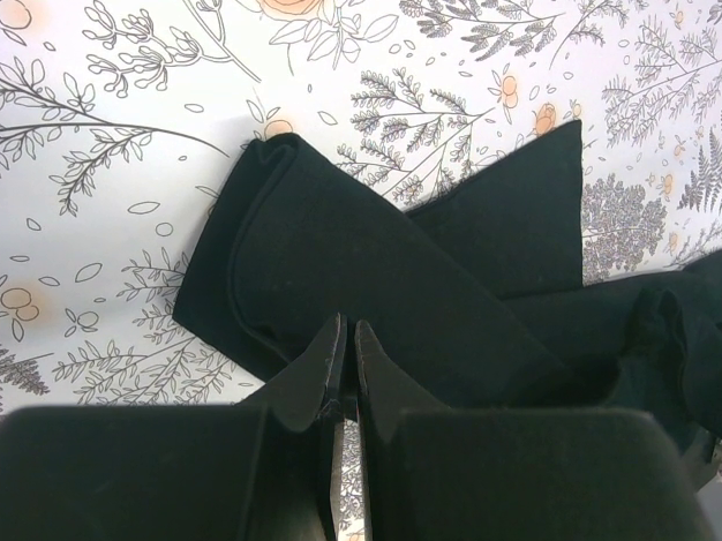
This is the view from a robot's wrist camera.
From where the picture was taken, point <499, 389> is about thirty centimetres away.
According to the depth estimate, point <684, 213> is thirty-nine centimetres from the camera.
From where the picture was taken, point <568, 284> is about thirty-three centimetres away.
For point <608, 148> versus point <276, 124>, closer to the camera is point <276, 124>.
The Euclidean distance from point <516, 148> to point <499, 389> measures fifteen centimetres.
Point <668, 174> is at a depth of thirty-six centimetres.
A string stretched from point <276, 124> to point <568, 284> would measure twenty-four centimetres.
